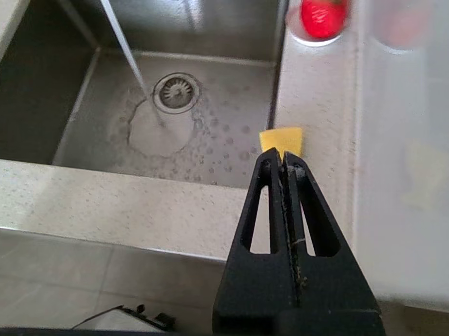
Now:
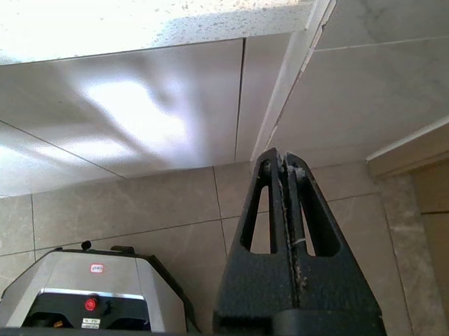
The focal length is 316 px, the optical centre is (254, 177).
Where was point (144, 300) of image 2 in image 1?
out of view
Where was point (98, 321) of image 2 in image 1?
out of view
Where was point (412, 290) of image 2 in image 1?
out of view
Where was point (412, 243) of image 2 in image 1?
out of view
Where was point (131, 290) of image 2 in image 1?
out of view
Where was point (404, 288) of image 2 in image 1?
out of view
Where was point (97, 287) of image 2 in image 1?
out of view
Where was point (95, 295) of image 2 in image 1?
out of view
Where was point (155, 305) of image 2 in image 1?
out of view
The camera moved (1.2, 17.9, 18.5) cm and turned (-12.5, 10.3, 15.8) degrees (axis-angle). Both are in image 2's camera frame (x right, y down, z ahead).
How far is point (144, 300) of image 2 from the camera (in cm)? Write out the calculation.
In image 1: out of view, so can't triangulate
Estimated depth ≈ 94.1 cm
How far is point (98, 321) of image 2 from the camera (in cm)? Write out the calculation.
In image 1: out of view, so can't triangulate
Estimated depth ≈ 92.9 cm
